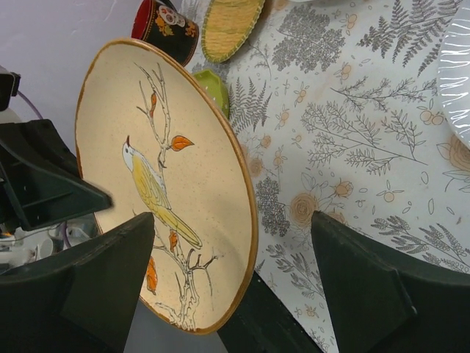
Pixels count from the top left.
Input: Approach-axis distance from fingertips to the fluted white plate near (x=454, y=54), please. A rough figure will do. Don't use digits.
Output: Twelve centimetres.
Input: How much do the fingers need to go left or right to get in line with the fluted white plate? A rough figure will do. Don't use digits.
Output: Sixteen centimetres right.
